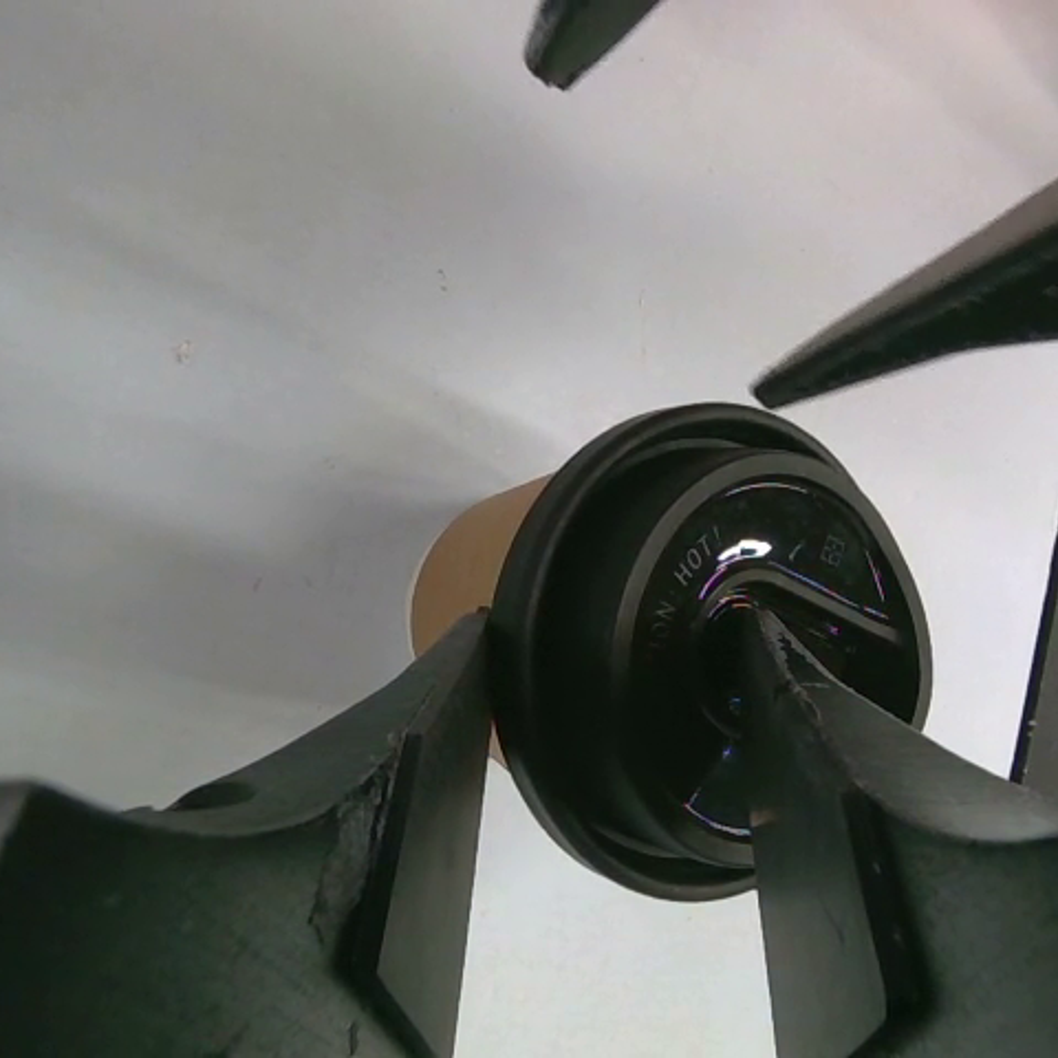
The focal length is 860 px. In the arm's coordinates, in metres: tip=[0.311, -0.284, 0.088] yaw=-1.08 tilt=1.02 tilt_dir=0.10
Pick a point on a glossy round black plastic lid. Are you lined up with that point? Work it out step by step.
Glossy round black plastic lid: at (792, 596)
Where the gripper would land if lowered straight down: (614, 637)
Offset right in the image ~ 0.022 m
Offset up in the image ~ 0.007 m
Image right, in the arm's axes = (cos(yaw), sin(yaw)) = (cos(-1.08), sin(-1.08)) = (0.471, -0.882)
Image up, in the arm's axes = (-sin(yaw), cos(yaw)) = (0.882, 0.471)
Move = offset right * image right + offset up * image up = 0.022 * (0.471, -0.882) + 0.007 * (0.882, 0.471) = (0.017, -0.016) m
New position = tip + move = (0.311, -0.284) + (0.017, -0.016) = (0.328, -0.300) m
Distance to move = sqrt(0.017**2 + (-0.016)**2) = 0.023 m
Lined up (within 0.02 m)? 0.023 >= 0.02, so no
